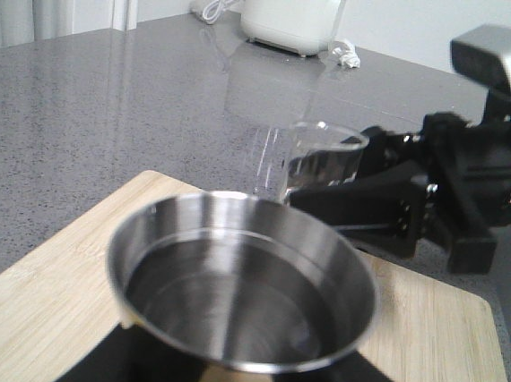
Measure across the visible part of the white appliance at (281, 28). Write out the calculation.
True span ≈ 20.6 cm
Edge pixels: (242, 28), (336, 28)
Span in the image = 336 - 242 = 94 px
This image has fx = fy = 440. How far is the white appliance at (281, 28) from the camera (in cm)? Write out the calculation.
Distance = focal length × true span / span in the image = 440 × 20.6 / 94 = 96.4 cm
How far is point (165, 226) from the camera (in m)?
0.095
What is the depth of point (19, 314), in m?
0.218
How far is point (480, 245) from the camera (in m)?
0.212
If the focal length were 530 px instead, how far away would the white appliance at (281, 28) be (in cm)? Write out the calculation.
Distance = focal length × true span / span in the image = 530 × 20.6 / 94 = 116.1 cm
